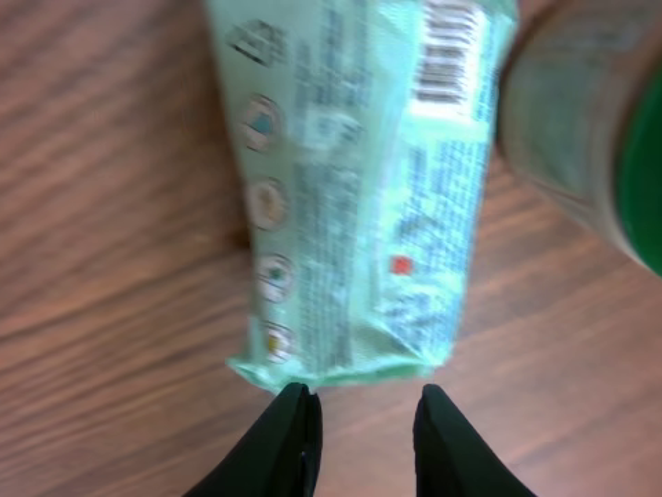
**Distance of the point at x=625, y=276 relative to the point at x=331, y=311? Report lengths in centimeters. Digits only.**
12.9

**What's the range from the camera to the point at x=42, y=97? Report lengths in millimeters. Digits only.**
129

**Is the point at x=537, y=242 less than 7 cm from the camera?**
no

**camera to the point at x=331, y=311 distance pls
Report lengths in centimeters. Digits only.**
12.1

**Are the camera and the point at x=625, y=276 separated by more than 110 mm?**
yes

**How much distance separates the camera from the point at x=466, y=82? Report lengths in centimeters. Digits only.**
10.4

